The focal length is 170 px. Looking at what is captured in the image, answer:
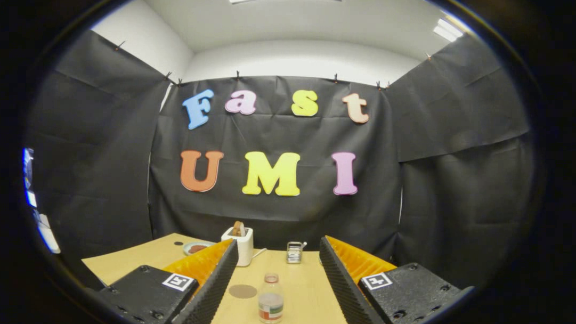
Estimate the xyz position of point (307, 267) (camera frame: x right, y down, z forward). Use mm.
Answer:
(91, 522, 626)

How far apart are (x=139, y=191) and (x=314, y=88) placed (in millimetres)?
1586

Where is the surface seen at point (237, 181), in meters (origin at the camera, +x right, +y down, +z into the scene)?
(-0.310, 0.139, 1.035)

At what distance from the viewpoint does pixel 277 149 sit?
1.101 metres

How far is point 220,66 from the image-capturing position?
1.710 m

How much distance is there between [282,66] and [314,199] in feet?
5.158

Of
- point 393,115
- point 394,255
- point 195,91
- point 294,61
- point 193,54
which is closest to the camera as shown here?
point 394,255

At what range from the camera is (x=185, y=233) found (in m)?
0.946

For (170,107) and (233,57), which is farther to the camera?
(233,57)

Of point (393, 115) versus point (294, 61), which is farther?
point (294, 61)

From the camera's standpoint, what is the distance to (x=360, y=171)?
1.042 meters

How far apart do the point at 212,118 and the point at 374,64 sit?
6.330 feet

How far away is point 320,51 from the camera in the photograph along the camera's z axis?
1682 mm

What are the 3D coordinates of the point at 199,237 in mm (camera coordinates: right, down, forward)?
(-571, 561, 927)

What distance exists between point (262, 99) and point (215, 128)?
42.4 centimetres

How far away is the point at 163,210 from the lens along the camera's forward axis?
0.990 meters

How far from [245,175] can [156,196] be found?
2.455 feet

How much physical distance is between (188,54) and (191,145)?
6.636ft

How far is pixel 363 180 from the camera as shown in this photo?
40.69 inches

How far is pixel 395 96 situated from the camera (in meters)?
1.107

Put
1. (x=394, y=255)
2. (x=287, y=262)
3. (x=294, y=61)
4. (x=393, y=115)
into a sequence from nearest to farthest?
(x=287, y=262), (x=394, y=255), (x=393, y=115), (x=294, y=61)

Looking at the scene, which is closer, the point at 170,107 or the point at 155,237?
the point at 155,237

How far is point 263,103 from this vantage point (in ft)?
3.931
